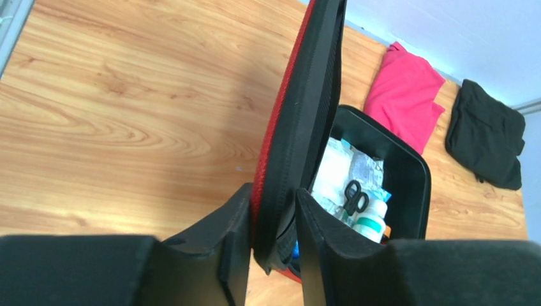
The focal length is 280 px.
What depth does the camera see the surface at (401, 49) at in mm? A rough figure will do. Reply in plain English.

592 millimeters or so.

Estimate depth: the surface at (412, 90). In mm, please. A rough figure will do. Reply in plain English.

The surface at (412, 90) sits about 573 millimeters away.

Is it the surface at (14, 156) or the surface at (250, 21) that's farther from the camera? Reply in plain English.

The surface at (250, 21), I'd say.

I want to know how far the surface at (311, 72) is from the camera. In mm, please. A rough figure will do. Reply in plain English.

Roughly 131 millimeters from the viewpoint.

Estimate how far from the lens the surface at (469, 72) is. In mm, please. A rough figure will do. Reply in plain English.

708 millimeters from the camera.

